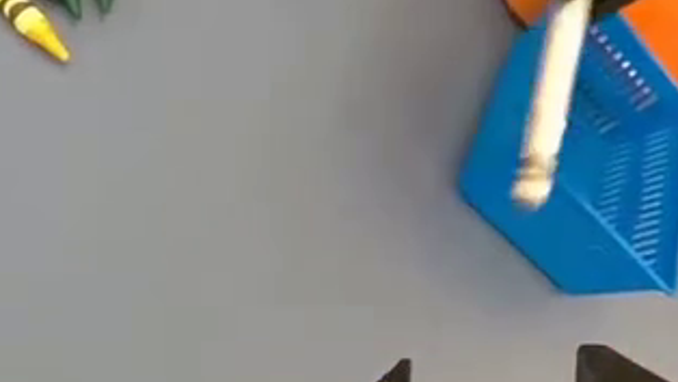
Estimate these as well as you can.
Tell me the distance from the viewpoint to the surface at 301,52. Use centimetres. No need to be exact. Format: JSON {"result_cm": 30}
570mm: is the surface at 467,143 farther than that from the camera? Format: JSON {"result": false}
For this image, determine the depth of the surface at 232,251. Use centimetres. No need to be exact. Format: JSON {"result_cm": 25}
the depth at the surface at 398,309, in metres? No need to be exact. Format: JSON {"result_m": 0.28}
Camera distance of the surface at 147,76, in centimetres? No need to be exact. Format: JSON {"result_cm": 26}
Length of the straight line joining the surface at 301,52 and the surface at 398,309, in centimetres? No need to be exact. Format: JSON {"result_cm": 12}
